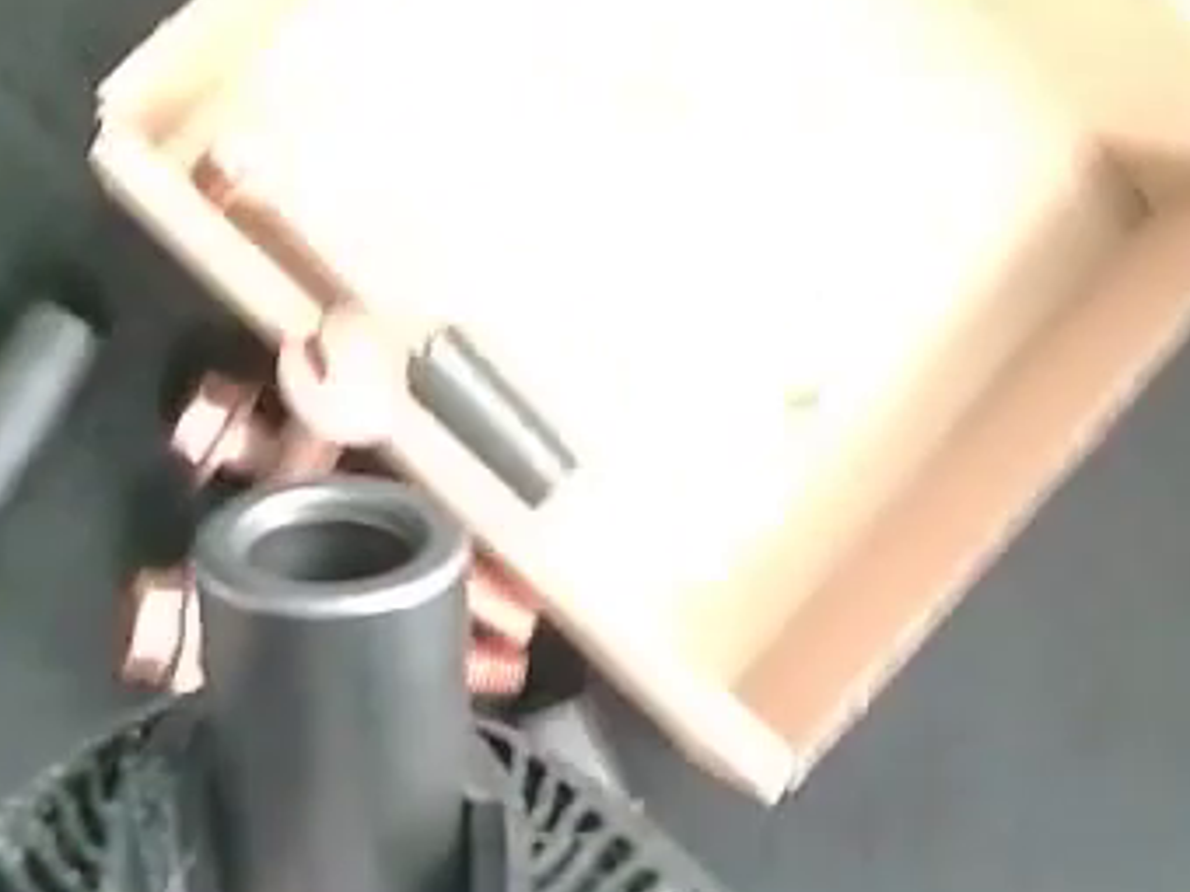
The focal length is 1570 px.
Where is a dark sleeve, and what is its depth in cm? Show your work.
Location: (337, 652)
Edges: (209, 762), (470, 734)
Span in the image = sqrt((470 - 209)^2 + (762 - 734)^2) = 262 px
Actual span: about 2.0 cm
Depth = focal length * actual span / span in the image = 1570 * 2.0 / 262 = 12.0 cm
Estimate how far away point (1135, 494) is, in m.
0.320
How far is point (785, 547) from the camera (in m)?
0.304
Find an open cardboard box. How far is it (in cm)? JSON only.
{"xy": [1027, 1], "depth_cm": 30.1}
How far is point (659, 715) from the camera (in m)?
0.292
